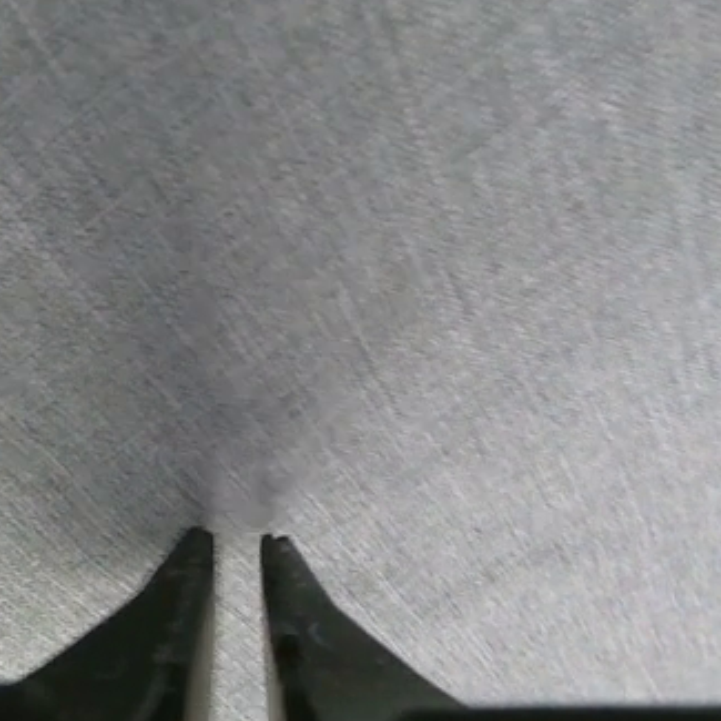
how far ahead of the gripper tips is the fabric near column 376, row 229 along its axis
0.024 m ahead.
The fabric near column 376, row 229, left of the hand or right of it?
Right, no doubt.
